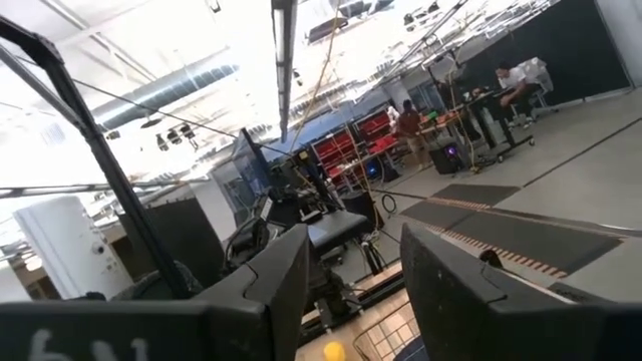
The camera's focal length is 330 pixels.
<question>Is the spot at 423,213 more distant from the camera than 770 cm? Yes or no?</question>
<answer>No</answer>
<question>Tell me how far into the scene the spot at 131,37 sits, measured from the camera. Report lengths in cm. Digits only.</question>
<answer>295.1</answer>
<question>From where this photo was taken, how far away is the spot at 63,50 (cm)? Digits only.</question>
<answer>270.2</answer>
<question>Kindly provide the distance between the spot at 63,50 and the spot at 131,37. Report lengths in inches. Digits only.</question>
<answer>21.3</answer>
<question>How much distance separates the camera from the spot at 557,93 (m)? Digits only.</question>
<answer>5.398</answer>
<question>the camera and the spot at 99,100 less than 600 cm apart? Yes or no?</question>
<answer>Yes</answer>
